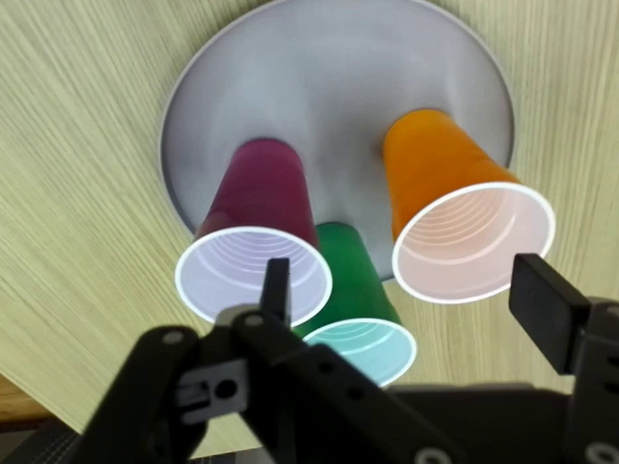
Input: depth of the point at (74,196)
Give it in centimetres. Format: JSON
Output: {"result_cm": 38.9}
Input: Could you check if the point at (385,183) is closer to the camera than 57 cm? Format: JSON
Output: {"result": true}
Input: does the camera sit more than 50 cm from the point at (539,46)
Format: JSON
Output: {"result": false}
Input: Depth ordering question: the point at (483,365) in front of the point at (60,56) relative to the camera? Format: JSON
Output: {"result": false}
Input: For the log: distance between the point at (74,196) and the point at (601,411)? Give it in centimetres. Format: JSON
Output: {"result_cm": 39.5}
